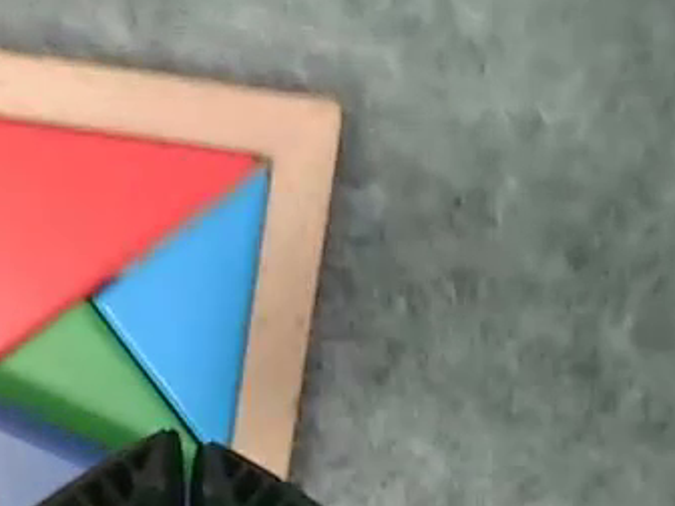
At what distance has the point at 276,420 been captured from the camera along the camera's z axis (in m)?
0.150

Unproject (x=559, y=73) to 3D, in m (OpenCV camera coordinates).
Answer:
(0.036, -0.029, 0.158)

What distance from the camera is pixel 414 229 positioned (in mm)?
158

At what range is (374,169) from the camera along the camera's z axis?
0.157 meters

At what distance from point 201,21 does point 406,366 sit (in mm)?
68

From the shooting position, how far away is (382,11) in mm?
155

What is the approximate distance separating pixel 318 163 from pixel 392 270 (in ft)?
0.080

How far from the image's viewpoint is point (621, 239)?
0.160 m

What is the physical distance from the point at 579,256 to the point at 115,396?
0.081 meters

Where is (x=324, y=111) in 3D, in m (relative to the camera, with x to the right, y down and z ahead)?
(-0.002, -0.022, 0.145)

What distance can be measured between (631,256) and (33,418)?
0.104 metres

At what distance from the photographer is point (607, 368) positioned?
6.36 inches

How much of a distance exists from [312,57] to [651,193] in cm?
6.1

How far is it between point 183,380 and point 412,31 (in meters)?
0.069

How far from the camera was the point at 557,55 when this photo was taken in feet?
0.517

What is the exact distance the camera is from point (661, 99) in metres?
0.159

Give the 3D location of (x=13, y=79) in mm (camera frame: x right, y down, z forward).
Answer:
(-51, -27, 140)

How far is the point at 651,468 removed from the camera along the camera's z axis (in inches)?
6.43
